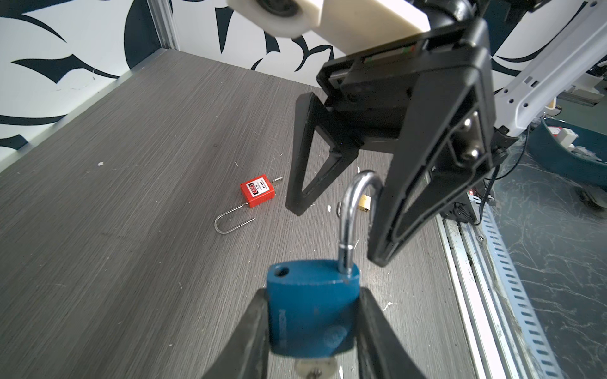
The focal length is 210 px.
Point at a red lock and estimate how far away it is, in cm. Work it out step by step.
Position in the image: (258, 190)
Endpoints: (244, 196), (271, 184)
Apparent size = sqrt((271 - 244)**2 + (196 - 184)**2) = 30 px
Actual size ~ 4.7 cm
Depth = focal length * actual size / apparent size = 210 * 4.7 / 30 = 32.9 cm
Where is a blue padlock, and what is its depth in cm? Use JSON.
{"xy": [313, 288], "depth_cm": 8.1}
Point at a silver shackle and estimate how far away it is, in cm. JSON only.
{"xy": [367, 178], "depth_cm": 9.4}
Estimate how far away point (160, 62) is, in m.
0.55
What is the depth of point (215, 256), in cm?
29.9
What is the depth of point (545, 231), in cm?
43.6
